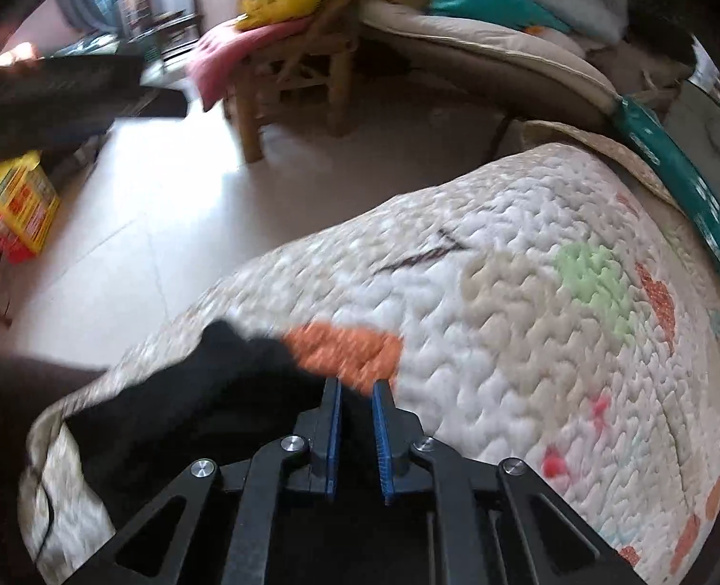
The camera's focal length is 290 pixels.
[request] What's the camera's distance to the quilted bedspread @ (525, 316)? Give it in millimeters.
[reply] 154
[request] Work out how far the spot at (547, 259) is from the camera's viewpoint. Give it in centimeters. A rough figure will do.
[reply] 18
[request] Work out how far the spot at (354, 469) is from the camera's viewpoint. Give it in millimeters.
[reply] 102
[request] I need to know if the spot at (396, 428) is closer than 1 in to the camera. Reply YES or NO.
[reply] NO
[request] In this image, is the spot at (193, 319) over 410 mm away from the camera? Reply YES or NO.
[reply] NO
